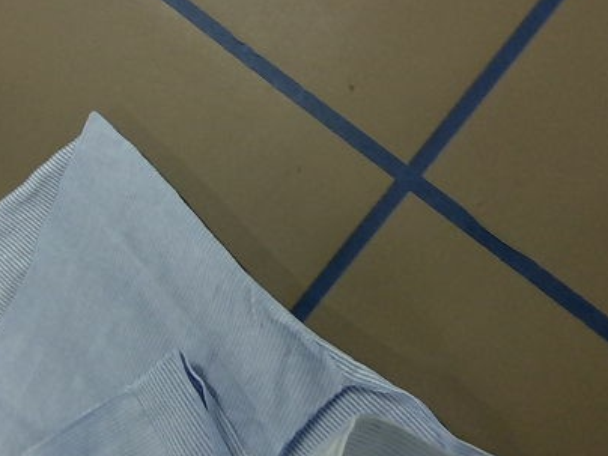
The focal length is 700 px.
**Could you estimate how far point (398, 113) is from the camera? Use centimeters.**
39.3cm.

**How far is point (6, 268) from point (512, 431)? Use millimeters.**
315mm.

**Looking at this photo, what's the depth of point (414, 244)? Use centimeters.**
38.5cm.

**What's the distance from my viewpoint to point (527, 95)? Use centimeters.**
38.0cm.

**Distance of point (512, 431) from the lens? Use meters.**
0.367m.

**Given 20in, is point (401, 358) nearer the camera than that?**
Yep.

